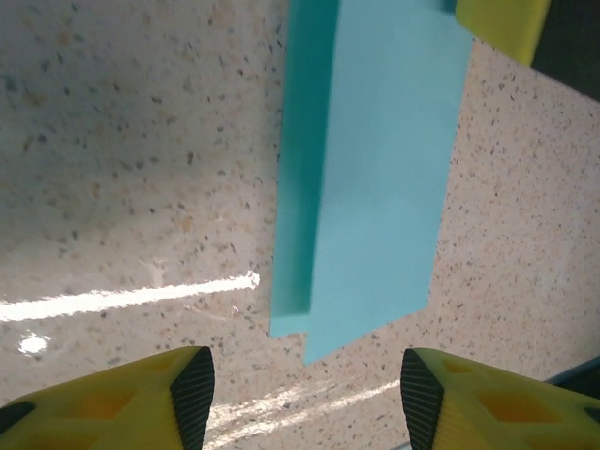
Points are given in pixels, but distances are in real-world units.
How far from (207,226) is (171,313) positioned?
0.124 feet

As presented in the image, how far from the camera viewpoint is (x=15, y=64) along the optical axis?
0.348ft

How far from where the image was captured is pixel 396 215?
18.7 centimetres

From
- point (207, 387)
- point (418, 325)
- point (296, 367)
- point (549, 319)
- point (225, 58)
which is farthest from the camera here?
point (549, 319)

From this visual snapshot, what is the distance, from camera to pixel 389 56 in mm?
162

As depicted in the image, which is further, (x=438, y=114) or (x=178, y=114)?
(x=438, y=114)

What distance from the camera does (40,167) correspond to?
0.116 m

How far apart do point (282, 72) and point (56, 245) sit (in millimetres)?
100

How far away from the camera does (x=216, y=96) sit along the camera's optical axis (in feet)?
0.440

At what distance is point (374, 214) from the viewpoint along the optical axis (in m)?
0.180

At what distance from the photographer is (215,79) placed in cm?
13.2

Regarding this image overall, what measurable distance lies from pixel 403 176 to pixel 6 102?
0.155 metres

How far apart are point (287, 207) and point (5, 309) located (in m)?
0.104

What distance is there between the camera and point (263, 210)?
0.155 meters

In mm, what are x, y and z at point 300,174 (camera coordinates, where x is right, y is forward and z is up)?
(0, 158, 21)

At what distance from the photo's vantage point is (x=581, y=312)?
324 millimetres

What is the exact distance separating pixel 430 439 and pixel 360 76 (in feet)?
0.443

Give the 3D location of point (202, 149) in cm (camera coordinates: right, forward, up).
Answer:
(-3.5, 13.7, 2.7)

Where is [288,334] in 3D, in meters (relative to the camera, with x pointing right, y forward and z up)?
(-0.006, 0.179, -0.052)

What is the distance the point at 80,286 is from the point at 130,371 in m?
0.071

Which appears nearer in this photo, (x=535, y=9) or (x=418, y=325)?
(x=535, y=9)

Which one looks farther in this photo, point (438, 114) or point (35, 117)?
point (438, 114)

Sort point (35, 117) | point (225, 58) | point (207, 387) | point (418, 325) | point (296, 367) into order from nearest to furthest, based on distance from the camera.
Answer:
point (207, 387) → point (35, 117) → point (225, 58) → point (296, 367) → point (418, 325)
